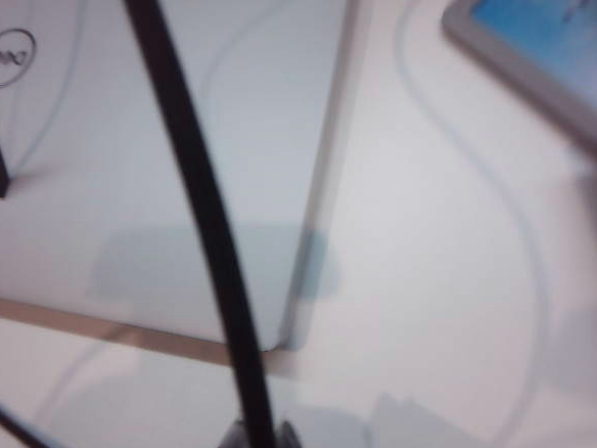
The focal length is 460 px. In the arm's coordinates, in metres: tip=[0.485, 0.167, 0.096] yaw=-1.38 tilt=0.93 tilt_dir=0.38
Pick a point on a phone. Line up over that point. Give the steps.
Phone: at (559, 48)
Where the gripper would land: (321, 423)
Error right in the picture: about 0.086 m
Error up in the picture: about 0.122 m
Picture right, in the arm's axes = (cos(yaw), sin(yaw)) = (cos(-1.38), sin(-1.38)) = (0.190, -0.982)
Picture up, in the arm's axes = (-sin(yaw), cos(yaw)) = (0.982, 0.190)
Move = error right * picture right + error up * picture up = 0.086 * (0.190, -0.982) + 0.122 * (0.982, 0.190) = (0.136, -0.061) m
New position = tip + move = (0.485, 0.167) + (0.136, -0.061) = (0.621, 0.106) m
Distance to move = sqrt(0.136^2 + (-0.061)^2) = 0.149 m
Lined up to begin with (within 0.02 m)? 0.149 >= 0.02, so no
